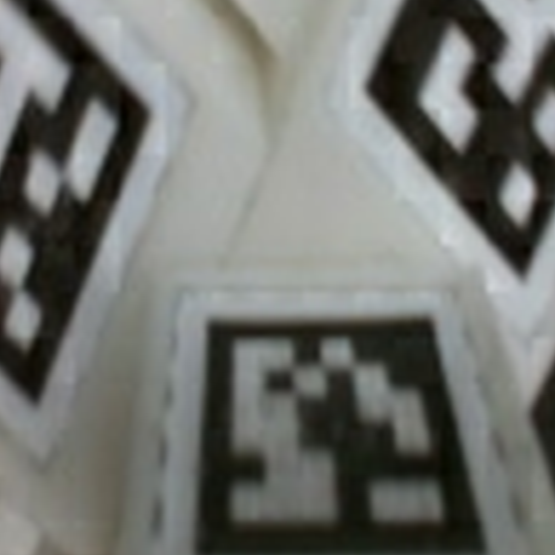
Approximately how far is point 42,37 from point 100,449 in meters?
0.024

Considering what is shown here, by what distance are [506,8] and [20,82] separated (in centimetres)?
4.5

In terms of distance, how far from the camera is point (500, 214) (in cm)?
8.8

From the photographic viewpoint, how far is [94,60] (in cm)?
8.1

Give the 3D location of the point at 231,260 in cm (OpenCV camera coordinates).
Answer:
(-0.4, -0.1, 8.6)

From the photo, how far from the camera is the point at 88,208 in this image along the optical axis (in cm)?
8.4

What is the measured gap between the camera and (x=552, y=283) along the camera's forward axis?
0.089 meters

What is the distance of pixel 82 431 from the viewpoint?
89 millimetres

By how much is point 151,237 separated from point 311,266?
0.050 ft

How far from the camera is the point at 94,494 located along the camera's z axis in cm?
9.0

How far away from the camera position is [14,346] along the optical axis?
0.086 metres

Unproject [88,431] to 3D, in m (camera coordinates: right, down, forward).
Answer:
(-0.018, 0.008, 0.089)

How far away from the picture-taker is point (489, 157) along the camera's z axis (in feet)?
0.283

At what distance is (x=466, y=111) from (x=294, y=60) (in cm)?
1.6

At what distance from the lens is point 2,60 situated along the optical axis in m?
0.080

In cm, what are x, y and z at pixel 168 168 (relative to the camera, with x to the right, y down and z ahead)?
(-1.0, -0.6, 8.4)
